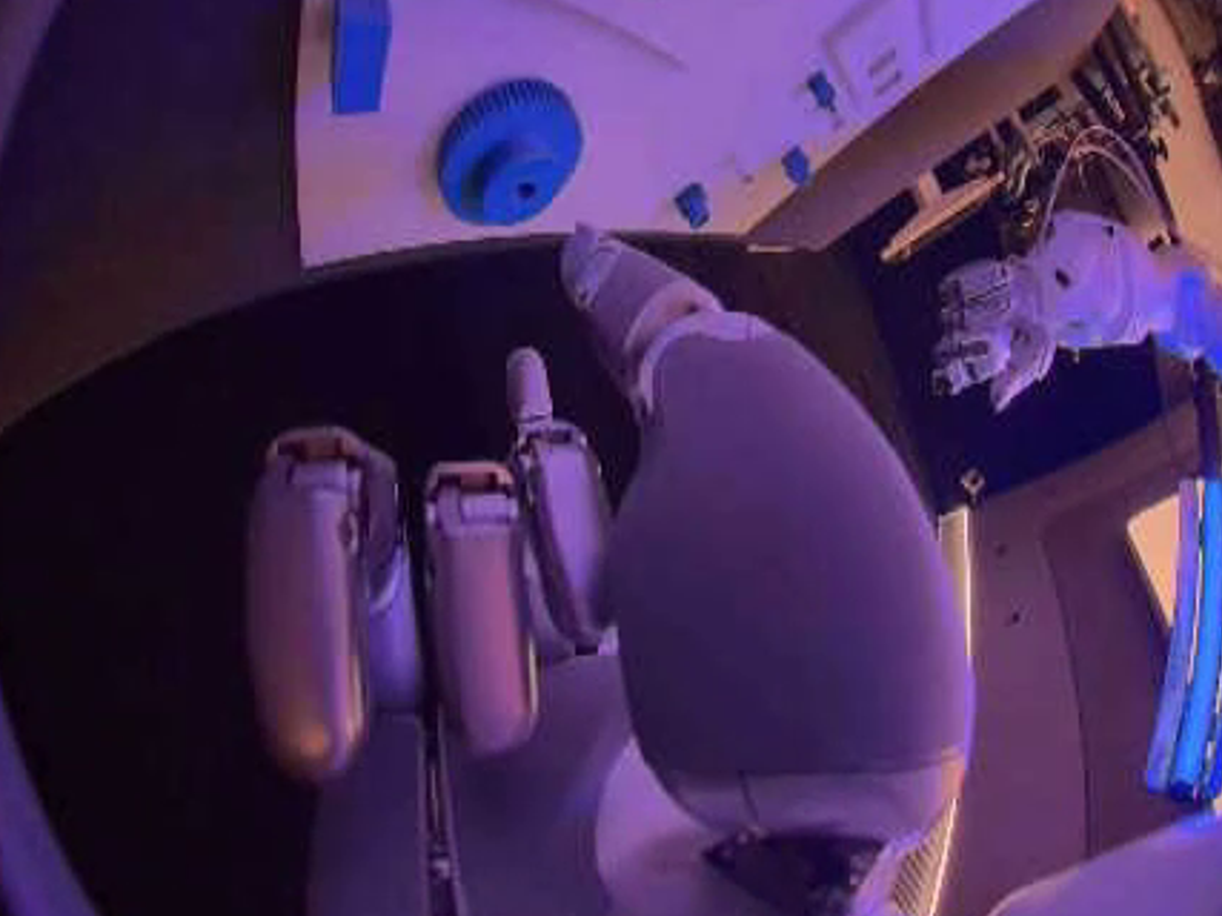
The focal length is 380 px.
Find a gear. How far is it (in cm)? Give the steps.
Pixel: (510, 150)
Edge pixels: (509, 84), (509, 224)
Size in the image = 224 − 84 = 140 px
Real size ≈ 4.7 cm
Distance from the camera = focal length × real size ÷ size in the image = 380 × 4.7 ÷ 140 = 12.8 cm
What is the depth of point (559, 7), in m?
0.09
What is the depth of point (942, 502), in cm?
209.6
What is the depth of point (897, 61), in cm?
17.3
